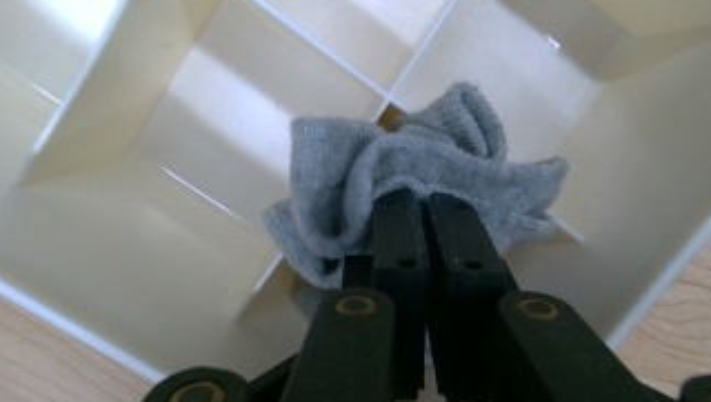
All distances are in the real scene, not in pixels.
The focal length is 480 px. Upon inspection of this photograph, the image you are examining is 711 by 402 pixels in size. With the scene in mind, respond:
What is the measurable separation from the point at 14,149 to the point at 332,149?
8.5 centimetres

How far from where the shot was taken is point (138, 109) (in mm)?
146

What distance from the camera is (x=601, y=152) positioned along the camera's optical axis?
0.130 metres

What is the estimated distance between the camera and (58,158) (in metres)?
0.122

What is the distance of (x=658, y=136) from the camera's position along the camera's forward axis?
0.111 m

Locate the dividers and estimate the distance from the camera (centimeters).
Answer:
[245, 83], 15.4 centimeters

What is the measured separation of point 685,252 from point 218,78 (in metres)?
0.132

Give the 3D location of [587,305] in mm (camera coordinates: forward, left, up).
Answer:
(98, -49, -22)

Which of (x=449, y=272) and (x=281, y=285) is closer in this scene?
(x=449, y=272)

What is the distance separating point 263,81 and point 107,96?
4.5 centimetres

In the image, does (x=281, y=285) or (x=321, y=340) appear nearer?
(x=321, y=340)

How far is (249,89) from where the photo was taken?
15.4cm

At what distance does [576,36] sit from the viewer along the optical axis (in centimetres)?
14.9

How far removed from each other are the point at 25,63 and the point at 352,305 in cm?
14.2

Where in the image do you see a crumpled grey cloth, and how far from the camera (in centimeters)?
(409,161), 9.4 centimeters

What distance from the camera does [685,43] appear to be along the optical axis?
12.3cm

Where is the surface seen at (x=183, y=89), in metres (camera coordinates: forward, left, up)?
(0.154, 0.054, 0.035)

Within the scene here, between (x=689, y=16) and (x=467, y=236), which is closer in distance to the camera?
(x=467, y=236)

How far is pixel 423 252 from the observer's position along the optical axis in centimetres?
7.8
